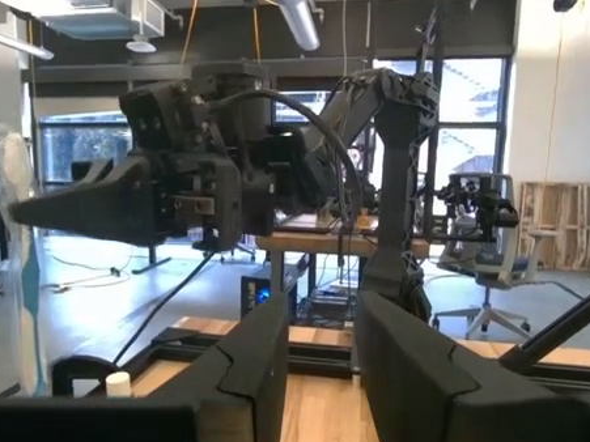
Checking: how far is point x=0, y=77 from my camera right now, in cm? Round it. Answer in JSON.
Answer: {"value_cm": 461}
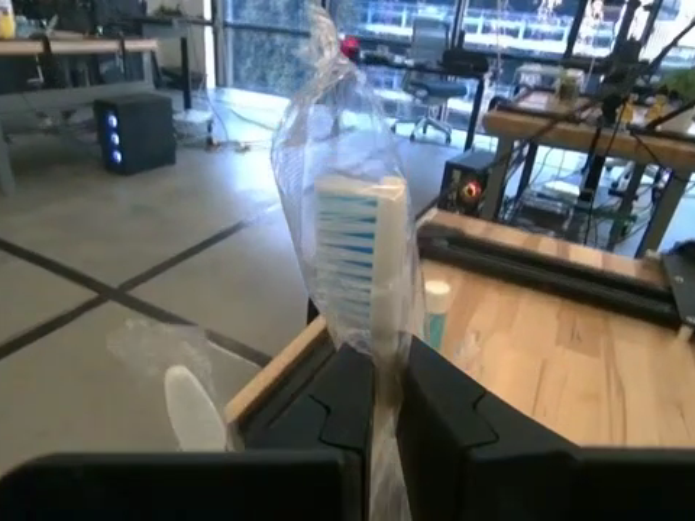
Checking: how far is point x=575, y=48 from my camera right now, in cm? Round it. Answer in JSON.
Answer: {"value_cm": 274}
